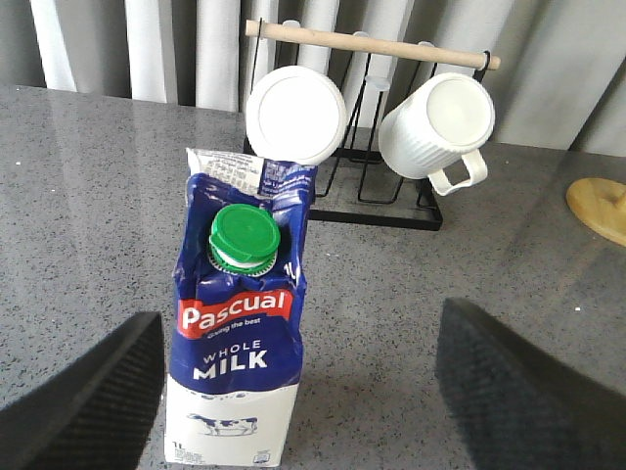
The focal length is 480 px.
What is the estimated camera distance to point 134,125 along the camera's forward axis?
1.934 feet

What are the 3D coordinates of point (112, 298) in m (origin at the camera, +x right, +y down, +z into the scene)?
(-0.166, 0.070, 0.399)

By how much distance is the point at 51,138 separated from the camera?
0.544 meters

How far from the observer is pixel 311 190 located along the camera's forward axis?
239mm

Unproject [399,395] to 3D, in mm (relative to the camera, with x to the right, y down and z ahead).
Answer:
(67, 142, 376)

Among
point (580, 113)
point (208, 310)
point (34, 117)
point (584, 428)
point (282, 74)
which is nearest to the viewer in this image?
point (584, 428)

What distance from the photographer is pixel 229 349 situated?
0.227 m

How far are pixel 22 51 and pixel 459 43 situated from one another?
0.557 metres

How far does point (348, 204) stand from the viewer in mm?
539

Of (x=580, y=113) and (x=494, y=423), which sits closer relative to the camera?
(x=494, y=423)

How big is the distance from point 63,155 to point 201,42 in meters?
0.210

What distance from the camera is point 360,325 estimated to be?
1.374ft

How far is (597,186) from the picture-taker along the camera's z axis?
649mm

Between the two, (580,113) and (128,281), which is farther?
(580,113)

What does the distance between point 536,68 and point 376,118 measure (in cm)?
32.6

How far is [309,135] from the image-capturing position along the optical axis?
0.406 meters

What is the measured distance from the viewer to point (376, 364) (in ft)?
1.289

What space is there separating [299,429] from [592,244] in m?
0.421

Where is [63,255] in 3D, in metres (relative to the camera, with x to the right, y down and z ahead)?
(-0.219, 0.037, 0.424)

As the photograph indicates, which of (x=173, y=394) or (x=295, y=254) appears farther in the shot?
(x=173, y=394)

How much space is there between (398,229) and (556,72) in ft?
1.116

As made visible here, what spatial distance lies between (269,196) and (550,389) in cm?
17.9

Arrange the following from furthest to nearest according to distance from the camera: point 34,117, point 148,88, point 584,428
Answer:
point 148,88, point 34,117, point 584,428
